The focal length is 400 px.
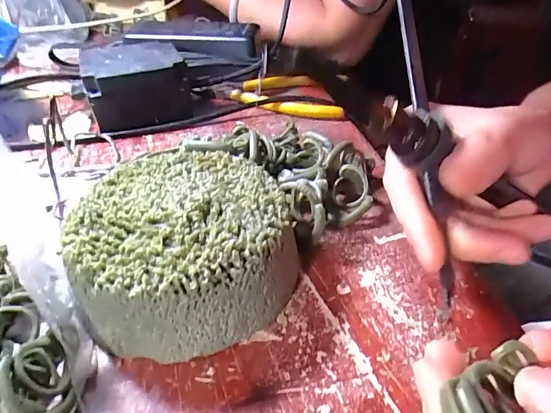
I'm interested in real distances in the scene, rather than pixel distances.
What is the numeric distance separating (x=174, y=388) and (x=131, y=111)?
0.773 ft

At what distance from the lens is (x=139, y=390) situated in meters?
0.16

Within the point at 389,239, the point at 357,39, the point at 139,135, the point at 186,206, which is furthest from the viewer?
the point at 357,39

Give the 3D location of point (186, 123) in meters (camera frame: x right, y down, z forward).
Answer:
(-0.074, -0.069, 0.333)

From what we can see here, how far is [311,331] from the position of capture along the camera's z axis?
181 mm

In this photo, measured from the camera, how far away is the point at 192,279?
155 millimetres

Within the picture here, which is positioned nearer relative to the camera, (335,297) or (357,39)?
(335,297)

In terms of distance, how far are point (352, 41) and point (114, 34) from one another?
0.32 metres

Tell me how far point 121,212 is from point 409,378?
0.14 meters

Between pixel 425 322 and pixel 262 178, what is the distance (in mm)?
105

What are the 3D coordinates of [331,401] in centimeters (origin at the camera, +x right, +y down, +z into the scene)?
(2.2, 7.7, 15.5)

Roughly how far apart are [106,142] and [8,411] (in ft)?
0.74

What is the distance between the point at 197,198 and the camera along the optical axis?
18.5 centimetres

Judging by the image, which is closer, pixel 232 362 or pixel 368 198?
pixel 232 362

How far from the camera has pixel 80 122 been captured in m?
0.35

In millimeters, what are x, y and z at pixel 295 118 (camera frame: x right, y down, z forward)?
(18, -77, 350)

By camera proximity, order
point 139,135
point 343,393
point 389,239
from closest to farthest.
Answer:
point 343,393, point 389,239, point 139,135

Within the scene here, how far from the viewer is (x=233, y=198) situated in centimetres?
19.1

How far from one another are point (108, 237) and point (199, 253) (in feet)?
0.14

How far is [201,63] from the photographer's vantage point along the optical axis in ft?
1.13

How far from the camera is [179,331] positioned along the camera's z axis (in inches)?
6.40

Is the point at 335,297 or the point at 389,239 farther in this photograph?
the point at 389,239

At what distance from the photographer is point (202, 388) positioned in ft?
0.53
